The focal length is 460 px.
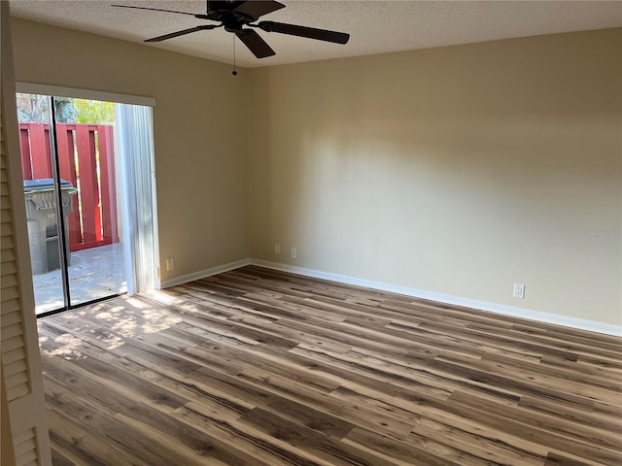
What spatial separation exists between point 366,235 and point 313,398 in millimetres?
2530

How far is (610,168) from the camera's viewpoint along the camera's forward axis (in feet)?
12.4

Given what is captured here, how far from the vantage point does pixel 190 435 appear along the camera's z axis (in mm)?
2531

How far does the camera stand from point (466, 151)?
4.41 metres

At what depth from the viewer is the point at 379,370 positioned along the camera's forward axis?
3.29 metres

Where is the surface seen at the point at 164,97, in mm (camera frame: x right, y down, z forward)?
(-1524, -1412, 4809)

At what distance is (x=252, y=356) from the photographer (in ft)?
11.4

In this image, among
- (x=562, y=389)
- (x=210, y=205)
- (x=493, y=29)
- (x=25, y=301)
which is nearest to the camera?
(x=25, y=301)

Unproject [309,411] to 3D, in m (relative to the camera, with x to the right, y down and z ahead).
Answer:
(-0.01, 1.07, 2.77)

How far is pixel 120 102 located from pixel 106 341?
222cm

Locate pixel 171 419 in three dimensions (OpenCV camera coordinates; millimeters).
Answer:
(-809, 1085, 2676)

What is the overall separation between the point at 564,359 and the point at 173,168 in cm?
407

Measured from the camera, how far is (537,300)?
4.23 m

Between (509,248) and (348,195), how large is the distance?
179 centimetres

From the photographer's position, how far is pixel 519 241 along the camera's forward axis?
4.23m

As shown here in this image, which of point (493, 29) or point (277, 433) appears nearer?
point (277, 433)

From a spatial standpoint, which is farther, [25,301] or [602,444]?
[602,444]

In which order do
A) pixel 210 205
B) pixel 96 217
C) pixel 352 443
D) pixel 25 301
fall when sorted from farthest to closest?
pixel 210 205 > pixel 96 217 > pixel 352 443 > pixel 25 301

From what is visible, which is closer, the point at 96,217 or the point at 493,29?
the point at 493,29

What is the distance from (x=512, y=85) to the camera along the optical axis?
4117mm

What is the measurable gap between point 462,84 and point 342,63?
1.34 metres

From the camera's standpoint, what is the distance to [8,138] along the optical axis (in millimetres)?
1140

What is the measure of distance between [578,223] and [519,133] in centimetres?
94
